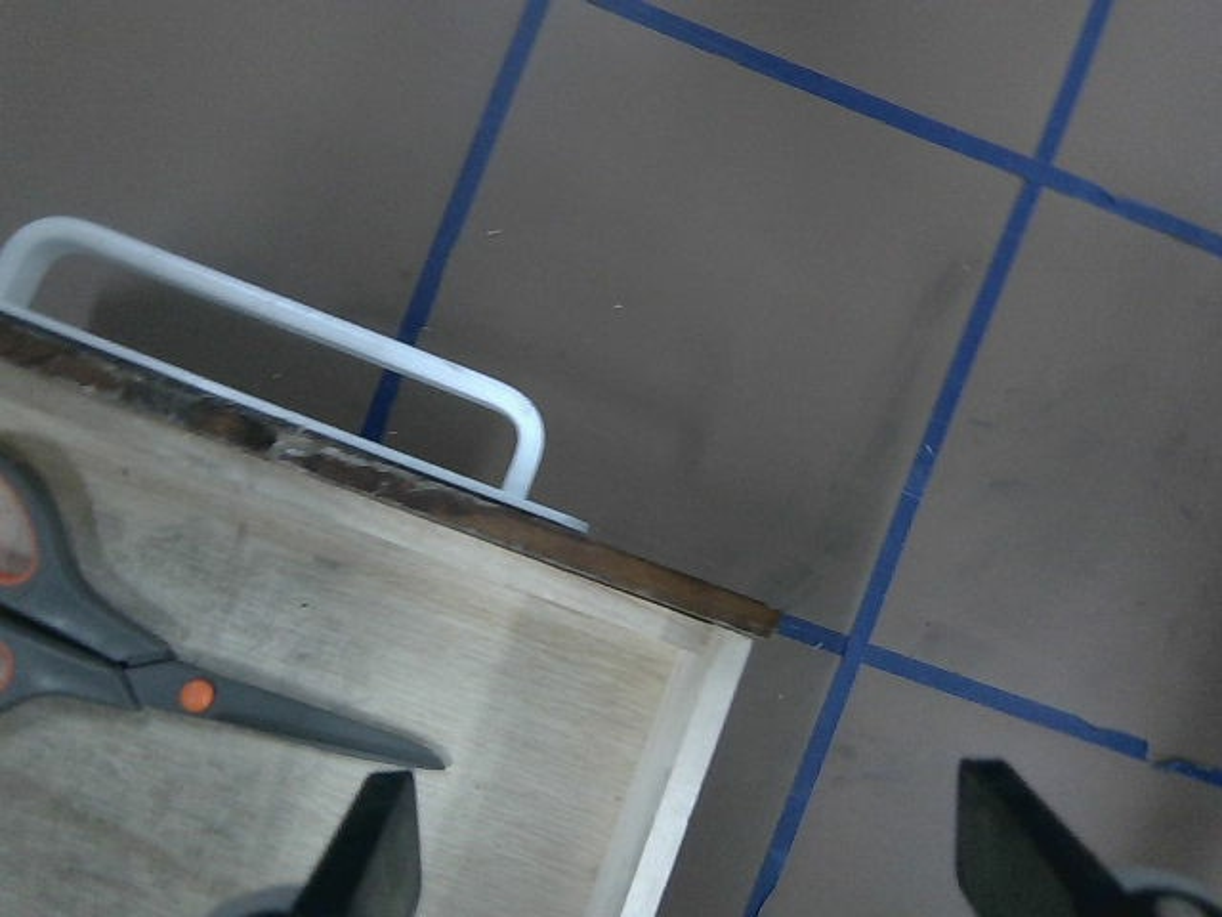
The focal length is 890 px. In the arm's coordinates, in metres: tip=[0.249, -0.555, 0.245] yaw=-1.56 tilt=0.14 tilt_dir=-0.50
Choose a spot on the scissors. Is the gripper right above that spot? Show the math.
Scissors: pixel (65, 644)
Where the gripper would land: (628, 642)
Error right in the picture ≈ -0.176 m
Error up in the picture ≈ 0.008 m
Picture right, in the arm's axes = (cos(yaw), sin(yaw)) = (cos(-1.56), sin(-1.56)) = (0.011, -1.000)
Picture up, in the arm's axes = (-sin(yaw), cos(yaw)) = (1.000, 0.011)
Move = error right × picture right + error up × picture up = -0.176 × (0.011, -1.000) + 0.008 × (1.000, 0.011) = (0.006, 0.176) m
New position = tip + move = (0.249, -0.555) + (0.006, 0.176) = (0.255, -0.379) m
Length of the move = √(0.006² + 0.176²) = 0.176 m
Lined up (within 0.02 m)? 0.176 ≥ 0.02, so no
